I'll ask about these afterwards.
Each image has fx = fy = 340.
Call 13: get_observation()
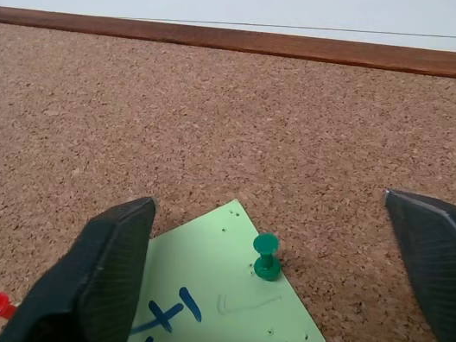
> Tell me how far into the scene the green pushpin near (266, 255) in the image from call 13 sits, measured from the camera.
3.5 inches
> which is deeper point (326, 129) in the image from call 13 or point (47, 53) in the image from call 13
Point (47, 53) in the image from call 13
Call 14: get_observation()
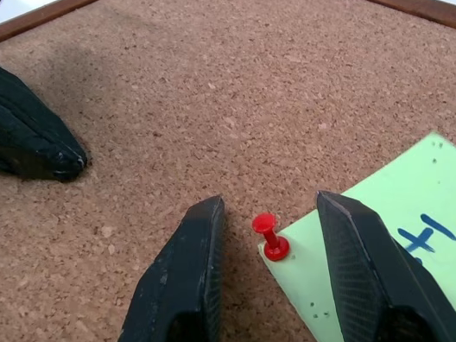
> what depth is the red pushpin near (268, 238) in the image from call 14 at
3.8 inches
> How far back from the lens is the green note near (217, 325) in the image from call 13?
3.5 inches
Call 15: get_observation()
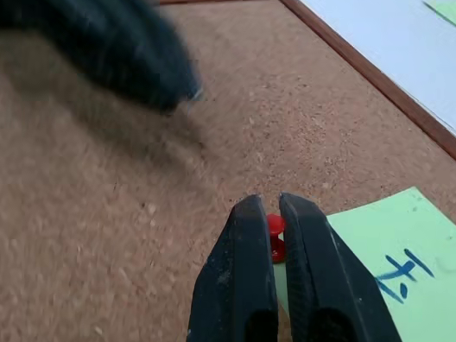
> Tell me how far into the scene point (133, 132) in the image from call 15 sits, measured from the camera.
6.5 inches
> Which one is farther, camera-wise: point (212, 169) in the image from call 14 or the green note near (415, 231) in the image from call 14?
Point (212, 169) in the image from call 14
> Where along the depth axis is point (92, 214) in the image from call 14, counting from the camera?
4.5 inches
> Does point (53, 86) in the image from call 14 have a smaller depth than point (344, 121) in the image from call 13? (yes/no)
No
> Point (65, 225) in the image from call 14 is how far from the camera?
4.4 inches
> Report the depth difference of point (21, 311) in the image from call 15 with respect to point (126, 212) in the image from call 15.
-1.1 inches
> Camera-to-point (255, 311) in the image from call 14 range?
3.5 inches
